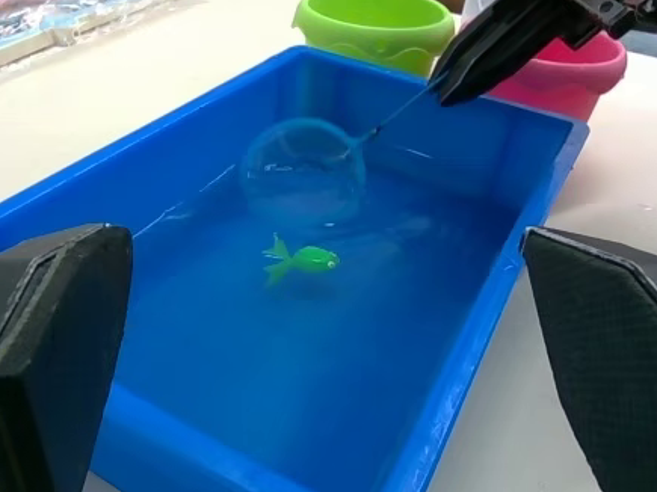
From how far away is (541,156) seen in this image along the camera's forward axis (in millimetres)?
318

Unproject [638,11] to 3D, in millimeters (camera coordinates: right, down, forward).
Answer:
(142, -107, 282)

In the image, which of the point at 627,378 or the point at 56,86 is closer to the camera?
the point at 627,378

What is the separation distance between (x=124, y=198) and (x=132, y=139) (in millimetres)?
30

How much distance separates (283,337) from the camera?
27.3 centimetres

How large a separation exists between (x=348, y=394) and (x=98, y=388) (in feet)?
0.595

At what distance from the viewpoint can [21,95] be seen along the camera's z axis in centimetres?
48.8

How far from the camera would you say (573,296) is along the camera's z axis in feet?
0.279

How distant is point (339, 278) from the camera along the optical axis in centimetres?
30.8

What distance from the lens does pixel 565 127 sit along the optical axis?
0.297 meters

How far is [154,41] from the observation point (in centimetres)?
60.6

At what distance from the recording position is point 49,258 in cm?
7.0

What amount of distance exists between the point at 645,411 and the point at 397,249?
0.261 meters

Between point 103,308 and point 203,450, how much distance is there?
87mm

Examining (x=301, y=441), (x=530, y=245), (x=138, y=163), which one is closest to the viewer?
(x=530, y=245)

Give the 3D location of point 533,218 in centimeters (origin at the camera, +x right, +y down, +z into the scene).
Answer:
(8.2, -1.1, 24.2)

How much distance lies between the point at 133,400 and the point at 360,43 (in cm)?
28.2

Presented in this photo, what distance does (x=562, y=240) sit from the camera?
90mm

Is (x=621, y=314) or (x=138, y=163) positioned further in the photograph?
(x=138, y=163)

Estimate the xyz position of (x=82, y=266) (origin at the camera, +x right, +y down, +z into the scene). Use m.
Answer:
(-0.030, 0.002, 0.071)

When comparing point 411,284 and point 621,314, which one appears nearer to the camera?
point 621,314

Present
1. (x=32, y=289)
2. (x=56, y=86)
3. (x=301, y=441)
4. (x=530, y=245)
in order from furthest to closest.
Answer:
(x=56, y=86) > (x=301, y=441) > (x=530, y=245) > (x=32, y=289)

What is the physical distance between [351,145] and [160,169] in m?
0.125
